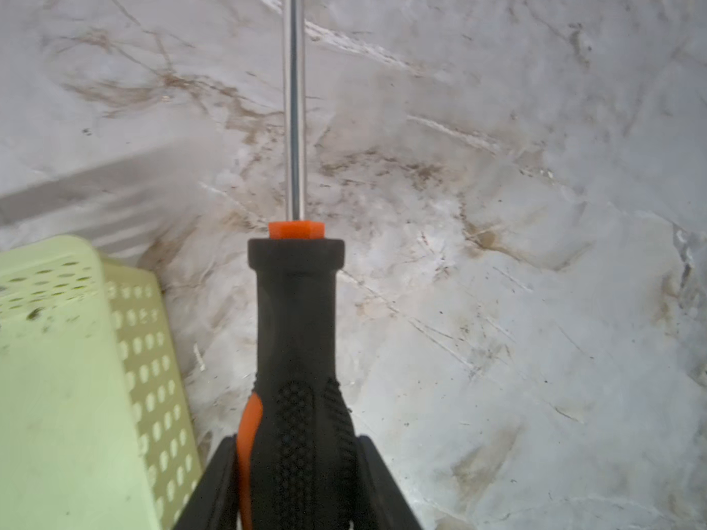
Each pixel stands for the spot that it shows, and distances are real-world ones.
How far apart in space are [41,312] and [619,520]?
0.411 m

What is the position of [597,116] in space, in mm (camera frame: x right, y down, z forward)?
(170, -99, 276)

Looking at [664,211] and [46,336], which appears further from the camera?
[664,211]

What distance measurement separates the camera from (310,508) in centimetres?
7.5

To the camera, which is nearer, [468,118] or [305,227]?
[305,227]

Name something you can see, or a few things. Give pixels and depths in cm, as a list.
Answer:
- screwdriver [294,337]: 8.0 cm

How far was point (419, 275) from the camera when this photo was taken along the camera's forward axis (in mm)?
251

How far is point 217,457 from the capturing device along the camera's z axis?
0.079 m

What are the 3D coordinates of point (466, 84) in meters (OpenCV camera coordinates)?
(0.080, -0.124, 0.266)

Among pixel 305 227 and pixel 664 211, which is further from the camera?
pixel 664 211

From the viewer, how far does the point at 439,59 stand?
0.265m

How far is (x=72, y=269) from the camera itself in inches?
6.48

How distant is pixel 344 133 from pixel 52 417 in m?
0.280

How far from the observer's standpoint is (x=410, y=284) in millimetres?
250

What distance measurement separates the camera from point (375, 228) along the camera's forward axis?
0.250m

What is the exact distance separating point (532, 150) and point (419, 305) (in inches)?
5.19

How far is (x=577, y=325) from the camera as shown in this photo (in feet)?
0.863

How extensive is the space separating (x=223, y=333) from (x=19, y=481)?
0.170 metres
